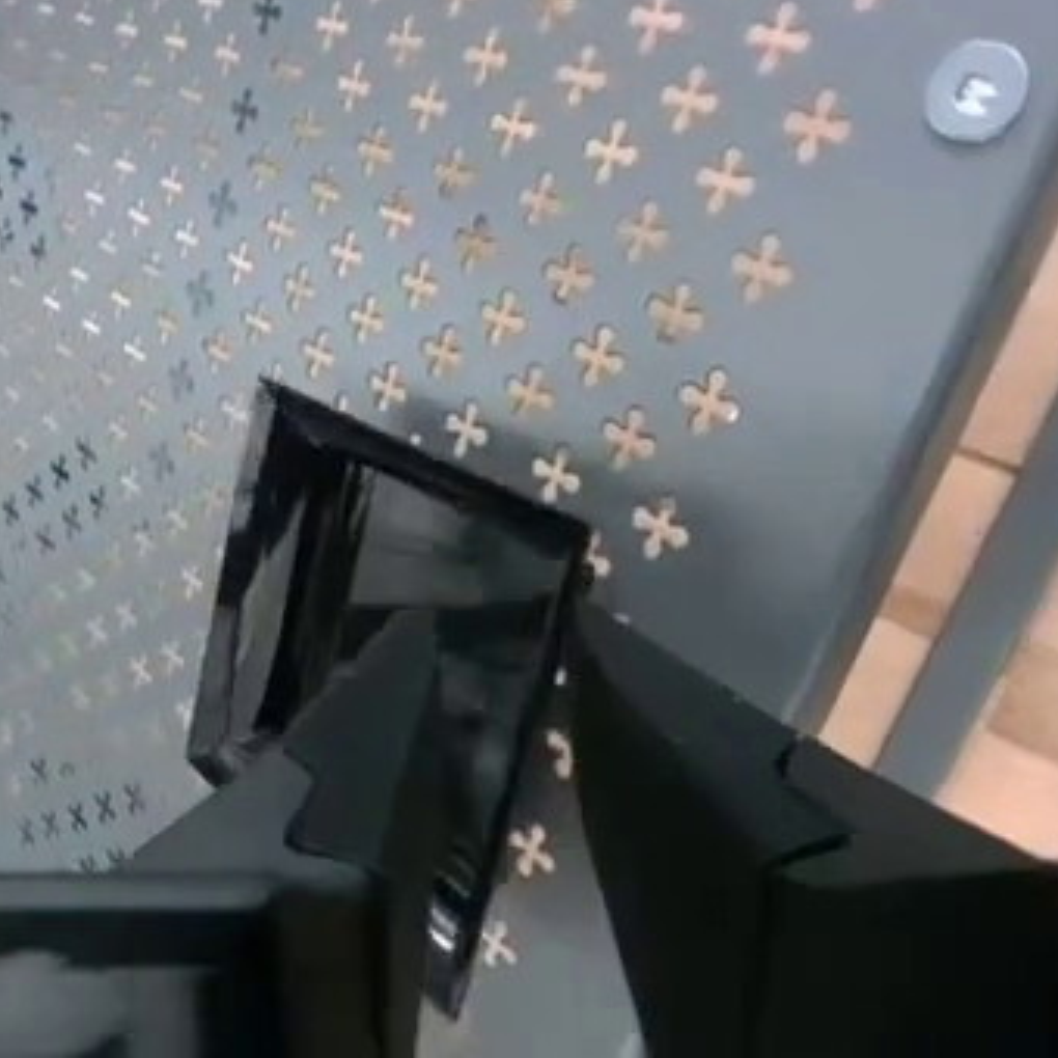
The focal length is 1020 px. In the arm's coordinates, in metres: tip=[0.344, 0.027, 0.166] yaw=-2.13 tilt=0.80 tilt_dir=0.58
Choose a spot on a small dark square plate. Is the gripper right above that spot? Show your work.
Small dark square plate: at (427, 574)
Where the gripper would land: (982, 547)
Offset right in the picture ~ -0.022 m
Offset up in the picture ~ 0.007 m, after correcting for the viewing angle (in raw pixels, the point is below the landing spot)
Picture right, in the arm's axes = (cos(yaw), sin(yaw)) = (cos(-2.13), sin(-2.13)) = (-0.531, -0.848)
Picture up, in the arm's axes = (-sin(yaw), cos(yaw)) = (0.848, -0.531)
Move = offset right * picture right + offset up * picture up = -0.022 * (-0.531, -0.848) + 0.007 * (0.848, -0.531) = (0.018, 0.015) m
Target = tip + move = (0.344, 0.027) + (0.018, 0.015) = (0.362, 0.042) m
Length of the move = sqrt(0.018**2 + 0.015**2) = 0.023 m
Lined up (within 0.02 m)? 0.023 >= 0.02, so no
